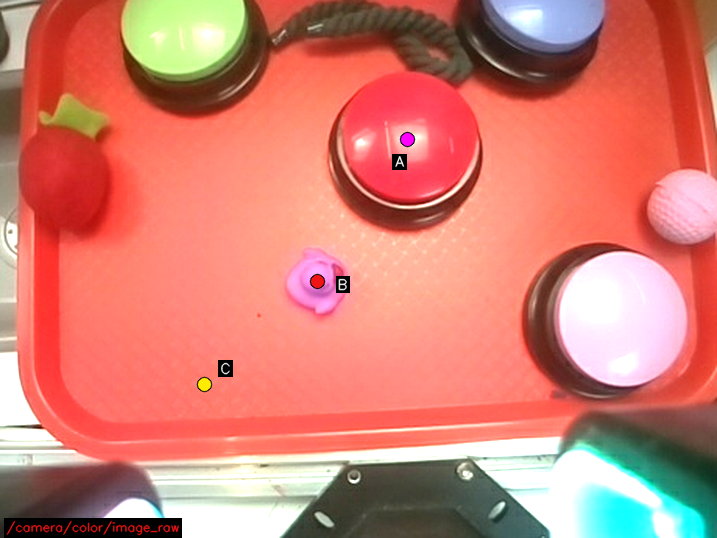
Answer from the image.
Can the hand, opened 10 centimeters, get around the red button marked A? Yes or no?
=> yes
